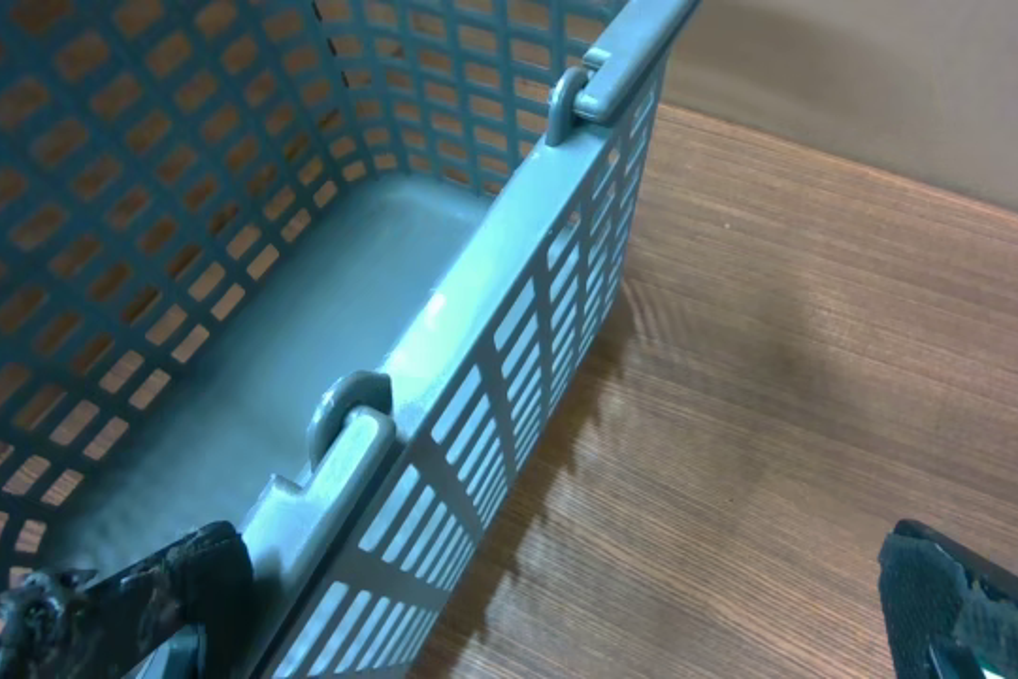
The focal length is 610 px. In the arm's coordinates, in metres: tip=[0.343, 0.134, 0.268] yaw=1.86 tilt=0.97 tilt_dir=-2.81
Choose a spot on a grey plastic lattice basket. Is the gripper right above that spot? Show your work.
Grey plastic lattice basket: at (200, 132)
Spot straight below the gripper: (597, 647)
Offset right in the image ≈ -0.223 m
Offset up in the image ≈ 0.257 m
Image right, in the arm's axes = (cos(yaw), sin(yaw)) = (cos(1.86), sin(1.86)) = (-0.285, 0.958)
Image up, in the arm's axes = (-sin(yaw), cos(yaw)) = (-0.958, -0.285)
Move = offset right × image right + offset up × image up = -0.223 × (-0.285, 0.958) + 0.257 × (-0.958, -0.285) = (-0.183, -0.287) m
Target = tip + move = (0.343, 0.134) + (-0.183, -0.287) = (0.160, -0.153) m
Length of the move = √((-0.183)² + (-0.287)²) = 0.340 m
Lined up (within 0.02 m)? 0.340 ≥ 0.02, so no
